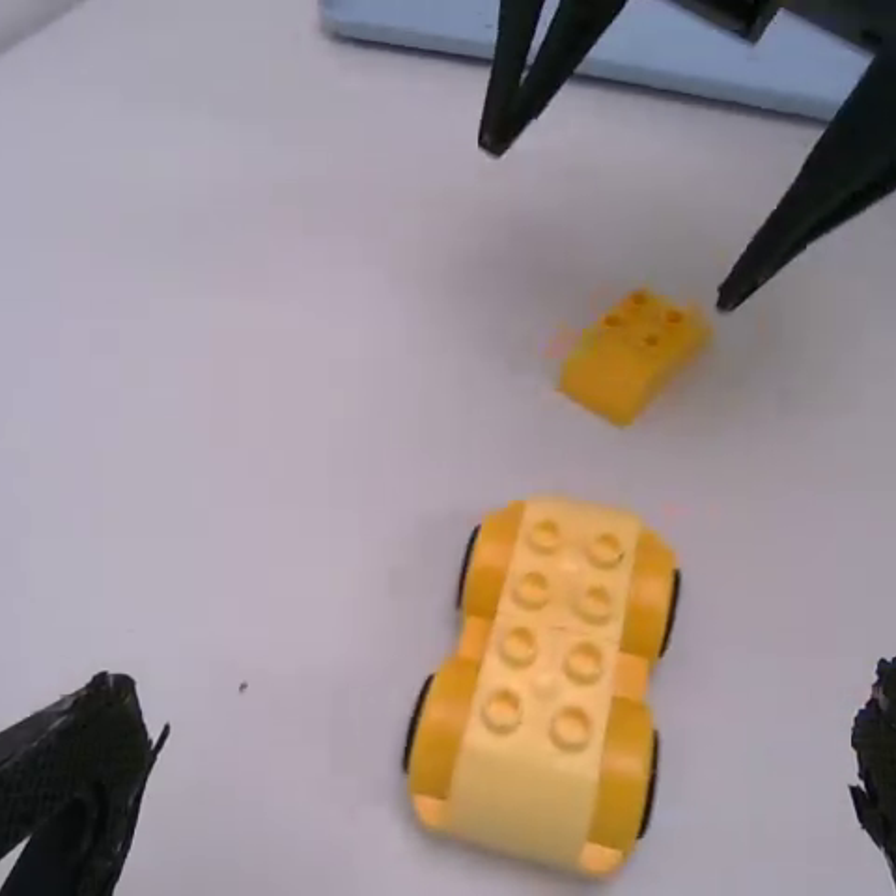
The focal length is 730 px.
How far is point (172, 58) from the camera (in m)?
0.45
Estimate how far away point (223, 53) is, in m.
0.45
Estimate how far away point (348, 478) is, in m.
0.25
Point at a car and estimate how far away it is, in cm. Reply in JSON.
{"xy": [547, 700], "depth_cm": 16.9}
